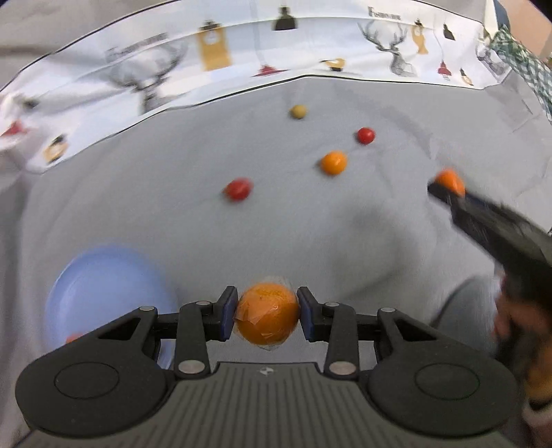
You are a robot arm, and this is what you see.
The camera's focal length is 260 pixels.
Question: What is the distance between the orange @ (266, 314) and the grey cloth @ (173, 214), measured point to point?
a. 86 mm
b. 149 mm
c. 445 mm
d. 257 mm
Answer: d

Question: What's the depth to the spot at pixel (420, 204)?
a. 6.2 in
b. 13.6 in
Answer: b

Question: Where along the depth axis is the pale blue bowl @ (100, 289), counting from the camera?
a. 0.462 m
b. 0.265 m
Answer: b

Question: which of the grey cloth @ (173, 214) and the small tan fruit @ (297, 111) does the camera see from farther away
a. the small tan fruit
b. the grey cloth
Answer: a

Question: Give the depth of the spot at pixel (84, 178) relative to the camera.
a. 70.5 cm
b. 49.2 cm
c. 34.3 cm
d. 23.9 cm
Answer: c

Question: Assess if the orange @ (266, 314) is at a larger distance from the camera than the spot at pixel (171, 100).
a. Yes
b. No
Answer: b

